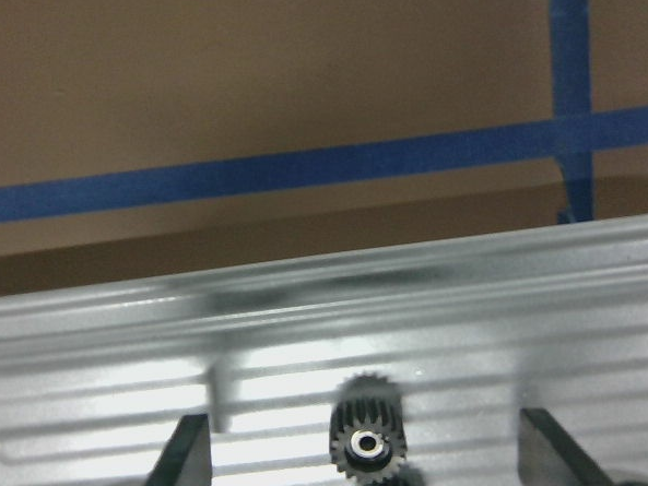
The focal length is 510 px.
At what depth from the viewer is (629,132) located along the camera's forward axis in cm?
13.3

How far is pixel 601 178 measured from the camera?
0.444 feet

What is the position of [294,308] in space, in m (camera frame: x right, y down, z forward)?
(-0.008, 0.019, 0.144)

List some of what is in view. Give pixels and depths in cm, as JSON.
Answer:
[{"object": "bearing gear", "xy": [367, 441], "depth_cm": 14.4}, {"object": "ribbed metal tray", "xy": [136, 341], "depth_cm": 14.7}]

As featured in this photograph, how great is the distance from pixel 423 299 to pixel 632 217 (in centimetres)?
5.9

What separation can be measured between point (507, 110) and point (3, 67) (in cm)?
13.7

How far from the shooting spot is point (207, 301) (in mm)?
144

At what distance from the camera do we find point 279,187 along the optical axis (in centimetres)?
14.0

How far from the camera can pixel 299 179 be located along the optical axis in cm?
13.9

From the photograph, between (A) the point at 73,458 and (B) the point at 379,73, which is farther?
(A) the point at 73,458

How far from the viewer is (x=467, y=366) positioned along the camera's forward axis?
145 millimetres

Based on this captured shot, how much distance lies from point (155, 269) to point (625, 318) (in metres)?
0.133

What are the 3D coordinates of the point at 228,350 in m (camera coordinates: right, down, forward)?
(-0.028, 0.031, 0.147)

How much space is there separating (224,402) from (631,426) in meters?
0.119

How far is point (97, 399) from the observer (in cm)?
15.1

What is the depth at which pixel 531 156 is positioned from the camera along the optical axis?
0.443 feet

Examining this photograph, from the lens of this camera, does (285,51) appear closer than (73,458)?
Yes
